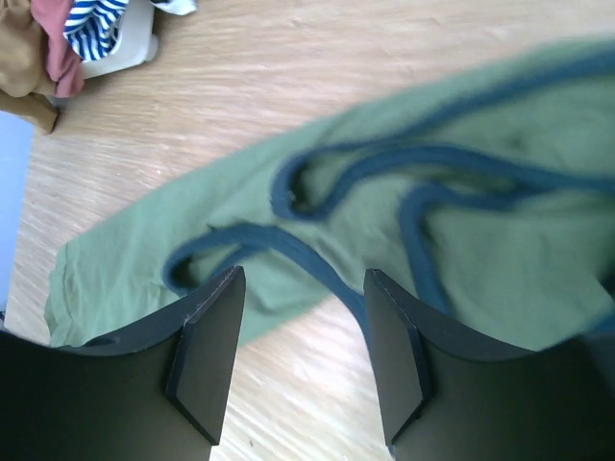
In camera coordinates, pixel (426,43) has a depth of 23.8 centimeters.
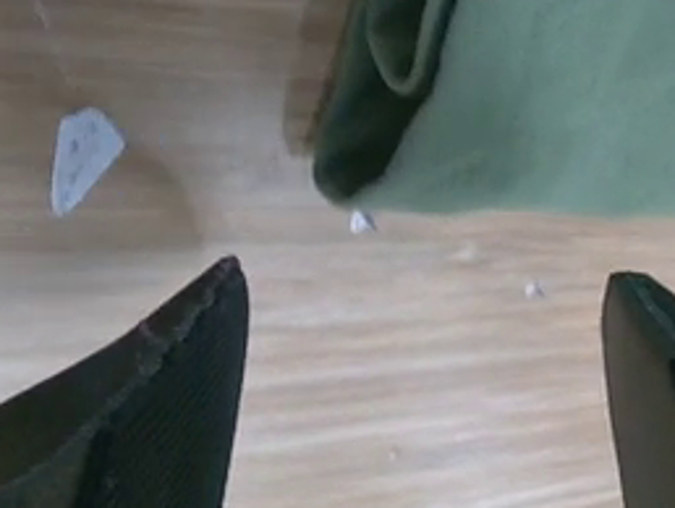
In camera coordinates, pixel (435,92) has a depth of 15.4 centimeters.
